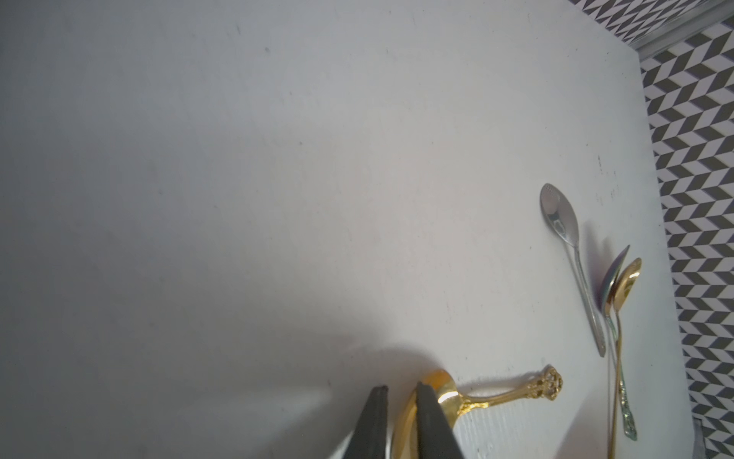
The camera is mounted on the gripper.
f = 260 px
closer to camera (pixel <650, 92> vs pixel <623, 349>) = pixel <623, 349>
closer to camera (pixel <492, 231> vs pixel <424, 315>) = pixel <424, 315>
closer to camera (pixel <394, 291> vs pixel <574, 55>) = pixel <394, 291>
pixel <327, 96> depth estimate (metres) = 0.11
